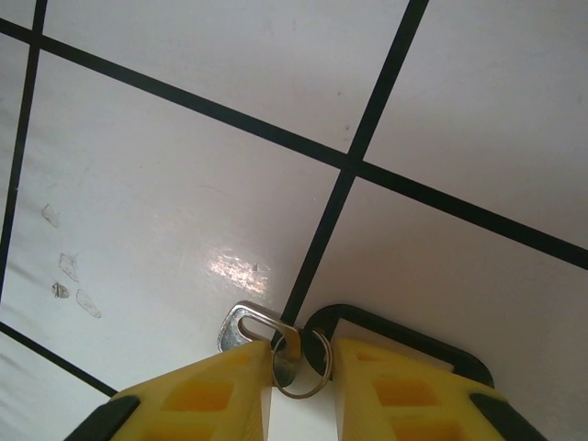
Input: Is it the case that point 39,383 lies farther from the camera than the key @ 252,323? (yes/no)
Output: Yes
